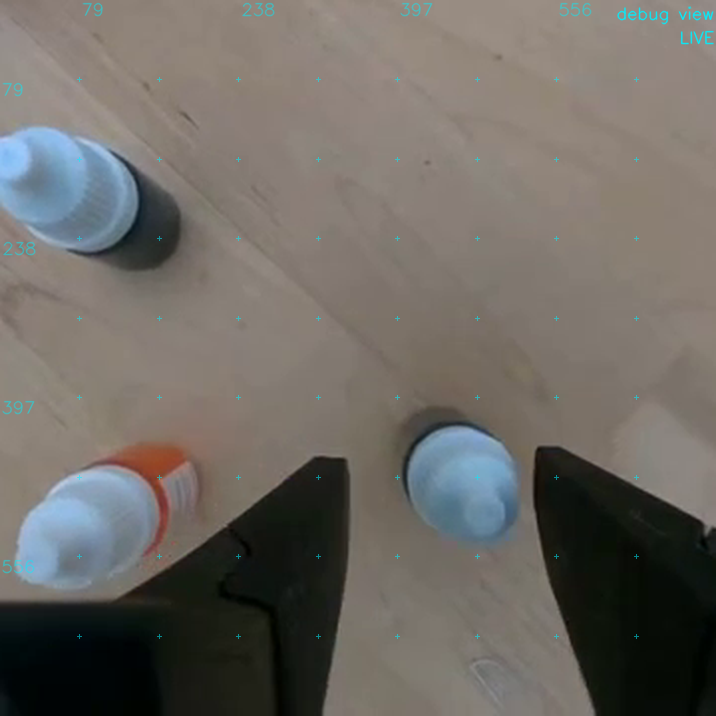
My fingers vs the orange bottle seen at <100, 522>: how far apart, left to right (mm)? It's 52 millimeters to the left.
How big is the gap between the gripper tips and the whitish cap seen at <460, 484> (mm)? About 18 millimeters from the whitish cap seen at <460, 484>.
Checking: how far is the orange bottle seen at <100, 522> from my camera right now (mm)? About 93 millimeters.
